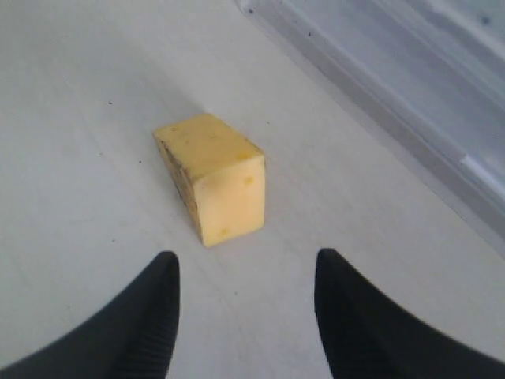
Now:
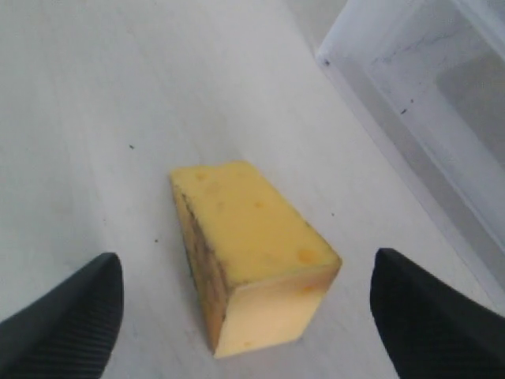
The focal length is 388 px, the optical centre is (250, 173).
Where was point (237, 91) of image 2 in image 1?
[180, 48]
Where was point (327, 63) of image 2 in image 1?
[251, 11]
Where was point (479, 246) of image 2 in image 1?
[384, 121]
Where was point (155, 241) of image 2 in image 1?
[140, 162]
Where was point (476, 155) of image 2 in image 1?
[361, 52]
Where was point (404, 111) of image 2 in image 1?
[310, 34]
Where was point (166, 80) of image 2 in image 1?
[126, 51]
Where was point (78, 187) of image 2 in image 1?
[79, 136]
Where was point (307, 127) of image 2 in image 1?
[239, 63]
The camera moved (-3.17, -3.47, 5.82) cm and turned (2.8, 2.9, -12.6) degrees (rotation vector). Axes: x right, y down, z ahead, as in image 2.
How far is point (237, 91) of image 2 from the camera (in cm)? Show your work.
In image 1: (180, 48)
Lens distortion: small
Corrected for the turn = (180, 48) rotated by (-2.8, -2.9, 12.6) degrees = (188, 53)
Shift in x = 188 - 237 = -49 px
Pixels from centre = 188 - 250 = -62 px
Depth = (focal length * move right - pixels from centre * move ahead) / shift = (388 * (-3.17) - (-62) * 5.82) / (-49) = (-1229.96 - (-360.84)) / (-49) = -869.12 / (-49) = 17.7 cm
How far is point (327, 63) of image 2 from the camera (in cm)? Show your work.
In image 1: (251, 11)
Lens distortion: small
Corrected for the turn = (251, 11) rotated by (-2.8, -2.9, 12.6) degrees = (264, 35)
Shift in x = 264 - 327 = -63 px
Pixels from centre = 264 - 250 = 14 px
Depth = (focal length * move right - pixels from centre * move ahead) / shift = (388 * (-3.17) - 14 * 5.82) / (-63) = (-1229.96 - 81.48) / (-63) = -1311.44 / (-63) = 20.8 cm
